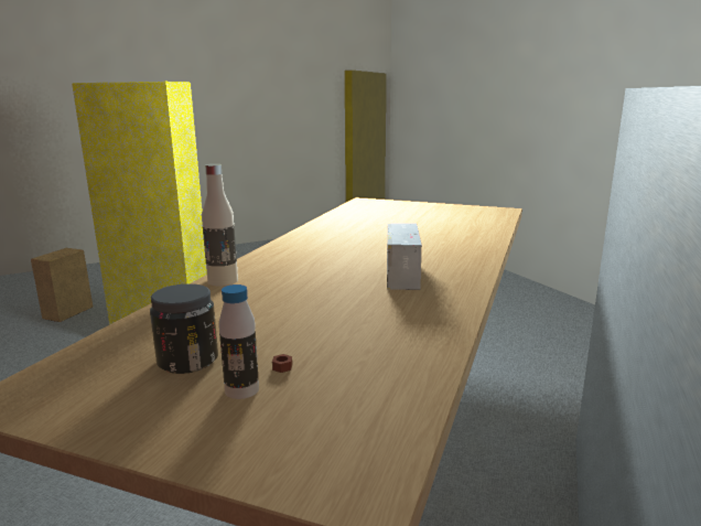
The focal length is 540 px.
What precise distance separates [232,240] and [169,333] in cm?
36.7

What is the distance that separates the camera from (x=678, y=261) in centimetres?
70.9

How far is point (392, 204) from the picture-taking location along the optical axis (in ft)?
5.894

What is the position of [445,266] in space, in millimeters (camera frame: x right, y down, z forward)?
(206, 7, 1158)

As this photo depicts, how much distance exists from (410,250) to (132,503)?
1.236 m

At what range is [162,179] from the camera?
2.237 m

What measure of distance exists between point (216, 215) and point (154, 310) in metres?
0.337

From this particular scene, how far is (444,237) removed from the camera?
1.385 m

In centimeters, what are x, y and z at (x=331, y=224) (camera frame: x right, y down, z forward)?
(-5.5, -11.0, 153.3)

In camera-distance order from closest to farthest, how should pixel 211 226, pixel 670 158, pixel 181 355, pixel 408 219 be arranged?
pixel 181 355
pixel 670 158
pixel 211 226
pixel 408 219

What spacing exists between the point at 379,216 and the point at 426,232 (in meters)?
0.223

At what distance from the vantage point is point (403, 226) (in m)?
1.128

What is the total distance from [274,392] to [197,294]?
167mm

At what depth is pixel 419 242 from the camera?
3.319 feet

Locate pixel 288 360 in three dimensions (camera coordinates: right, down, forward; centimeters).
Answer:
(-8.4, 13.1, 72.8)

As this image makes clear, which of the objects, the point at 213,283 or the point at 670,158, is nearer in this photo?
the point at 670,158

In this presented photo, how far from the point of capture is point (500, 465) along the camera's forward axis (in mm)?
1767

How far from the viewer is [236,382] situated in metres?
0.654

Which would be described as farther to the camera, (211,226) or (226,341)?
(211,226)

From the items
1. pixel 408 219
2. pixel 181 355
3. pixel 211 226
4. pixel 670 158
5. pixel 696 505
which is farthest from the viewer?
pixel 408 219

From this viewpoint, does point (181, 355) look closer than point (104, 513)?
Yes

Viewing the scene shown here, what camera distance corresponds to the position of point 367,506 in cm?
48.8

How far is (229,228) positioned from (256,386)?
435mm
